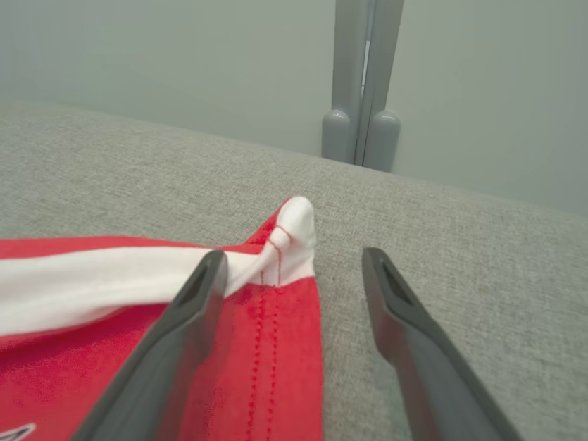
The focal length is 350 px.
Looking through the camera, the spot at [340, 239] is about 0.157 m away.
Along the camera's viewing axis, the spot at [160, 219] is 0.164 m out.
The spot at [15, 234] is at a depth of 0.154 m.
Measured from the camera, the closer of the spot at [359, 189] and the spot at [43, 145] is the spot at [359, 189].
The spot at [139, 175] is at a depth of 0.195 m.
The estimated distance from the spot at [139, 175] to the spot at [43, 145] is 0.083 m.
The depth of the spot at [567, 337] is 0.124 m.
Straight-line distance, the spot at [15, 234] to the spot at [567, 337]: 0.232 m.
